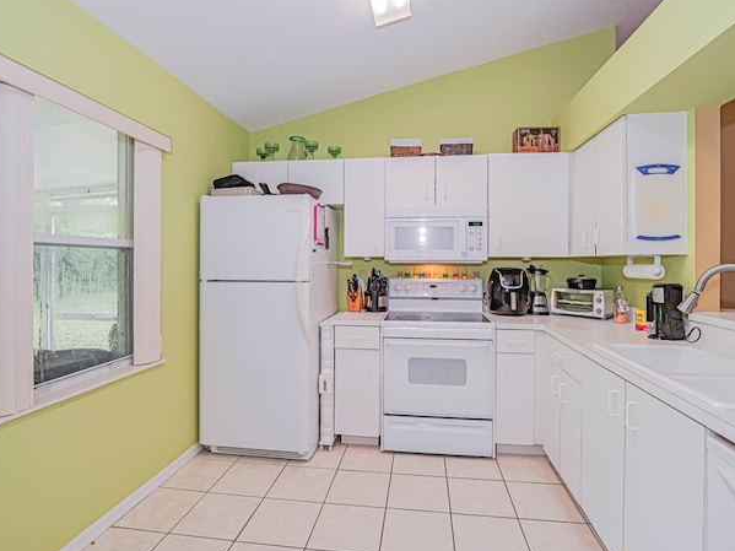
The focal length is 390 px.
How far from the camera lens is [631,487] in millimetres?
1397

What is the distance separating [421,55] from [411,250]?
1.37m

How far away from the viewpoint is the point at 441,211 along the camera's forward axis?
9.20 ft

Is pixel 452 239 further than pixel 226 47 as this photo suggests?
Yes

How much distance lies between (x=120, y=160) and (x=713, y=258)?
10.00 ft

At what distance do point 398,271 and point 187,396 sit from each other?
1.75 m

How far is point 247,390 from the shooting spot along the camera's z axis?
252 centimetres

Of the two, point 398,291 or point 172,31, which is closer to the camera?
point 172,31

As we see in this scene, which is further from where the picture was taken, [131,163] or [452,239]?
[452,239]

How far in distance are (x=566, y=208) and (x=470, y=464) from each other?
1.83m

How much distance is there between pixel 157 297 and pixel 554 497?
2.40 m

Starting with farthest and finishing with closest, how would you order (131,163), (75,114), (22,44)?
(131,163)
(75,114)
(22,44)

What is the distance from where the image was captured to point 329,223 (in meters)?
2.96

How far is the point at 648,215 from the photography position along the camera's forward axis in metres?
2.01

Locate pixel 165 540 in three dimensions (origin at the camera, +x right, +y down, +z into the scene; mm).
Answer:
(-904, 1185, 1796)

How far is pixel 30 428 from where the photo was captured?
1.52 metres

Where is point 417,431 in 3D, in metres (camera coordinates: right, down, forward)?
(0.33, 1.01, 2.56)

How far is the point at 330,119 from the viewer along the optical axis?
326 cm

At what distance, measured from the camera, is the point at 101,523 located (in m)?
1.85

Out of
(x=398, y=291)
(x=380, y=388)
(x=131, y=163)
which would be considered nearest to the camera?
(x=131, y=163)

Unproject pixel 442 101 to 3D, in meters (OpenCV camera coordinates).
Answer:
(0.61, -1.41, 3.16)

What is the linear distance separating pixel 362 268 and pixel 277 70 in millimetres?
1549

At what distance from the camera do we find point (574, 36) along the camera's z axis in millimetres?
2957
